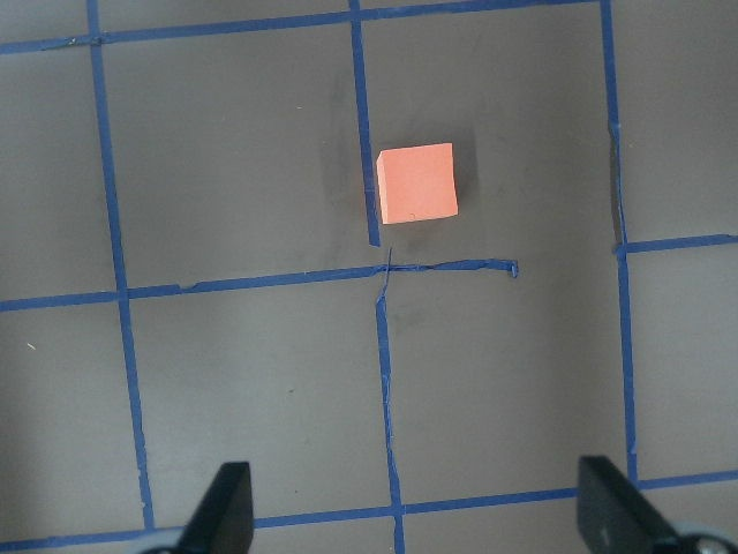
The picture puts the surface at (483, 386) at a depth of 52.6cm.
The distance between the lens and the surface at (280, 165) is 50.9cm.
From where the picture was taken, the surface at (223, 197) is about 51.0cm away.
